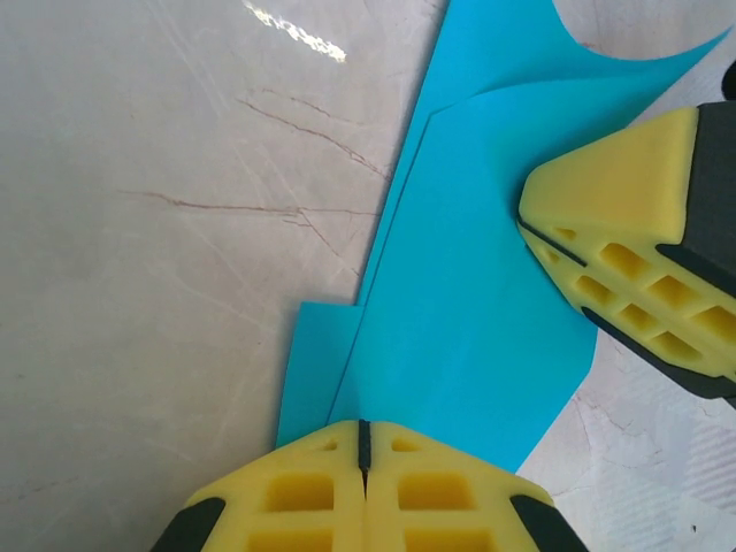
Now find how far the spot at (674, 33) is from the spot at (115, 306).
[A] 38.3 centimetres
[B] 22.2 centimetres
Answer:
B
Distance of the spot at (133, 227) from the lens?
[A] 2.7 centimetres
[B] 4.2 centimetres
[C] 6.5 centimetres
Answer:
C
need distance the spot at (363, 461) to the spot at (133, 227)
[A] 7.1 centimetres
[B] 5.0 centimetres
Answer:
B
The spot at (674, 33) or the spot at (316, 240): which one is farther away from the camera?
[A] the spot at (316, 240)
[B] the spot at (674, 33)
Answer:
B
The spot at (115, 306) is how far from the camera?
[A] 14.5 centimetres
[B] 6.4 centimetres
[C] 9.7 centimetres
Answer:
B
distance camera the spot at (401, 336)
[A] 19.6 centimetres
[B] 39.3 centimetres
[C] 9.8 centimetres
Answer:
C
